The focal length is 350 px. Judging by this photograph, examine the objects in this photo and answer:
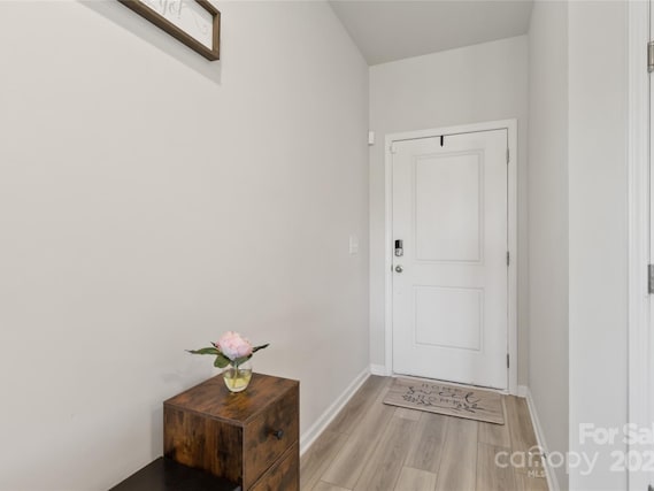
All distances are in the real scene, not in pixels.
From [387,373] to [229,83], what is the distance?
253 cm

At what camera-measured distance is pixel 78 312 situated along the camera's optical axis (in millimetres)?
907

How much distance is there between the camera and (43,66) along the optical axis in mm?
841

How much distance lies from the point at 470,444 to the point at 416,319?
108 centimetres

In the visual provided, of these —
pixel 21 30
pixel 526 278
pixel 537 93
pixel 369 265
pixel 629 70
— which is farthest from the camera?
pixel 369 265

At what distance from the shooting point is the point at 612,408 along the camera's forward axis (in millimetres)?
1308

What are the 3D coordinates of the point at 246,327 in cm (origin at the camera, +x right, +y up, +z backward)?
(-35, -35, -150)

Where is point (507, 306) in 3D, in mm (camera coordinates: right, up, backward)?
(1372, -464, -2645)

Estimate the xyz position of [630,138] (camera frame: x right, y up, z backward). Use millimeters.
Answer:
(1098, 386, -1254)

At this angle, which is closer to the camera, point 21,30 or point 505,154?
point 21,30

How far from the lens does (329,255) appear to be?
2.29 m

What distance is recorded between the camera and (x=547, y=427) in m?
1.78

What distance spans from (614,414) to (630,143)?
3.30ft

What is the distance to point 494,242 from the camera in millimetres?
2663

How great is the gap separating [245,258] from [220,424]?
0.70m

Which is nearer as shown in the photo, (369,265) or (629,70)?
(629,70)

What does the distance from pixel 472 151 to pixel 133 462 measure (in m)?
2.77

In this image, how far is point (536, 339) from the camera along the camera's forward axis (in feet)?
7.17

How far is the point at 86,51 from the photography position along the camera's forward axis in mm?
927

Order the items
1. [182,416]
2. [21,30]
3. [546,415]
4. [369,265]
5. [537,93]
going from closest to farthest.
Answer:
[21,30], [182,416], [546,415], [537,93], [369,265]

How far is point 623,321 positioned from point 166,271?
1.64 metres

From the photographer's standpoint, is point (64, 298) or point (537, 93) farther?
point (537, 93)

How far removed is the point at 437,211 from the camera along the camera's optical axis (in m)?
2.82
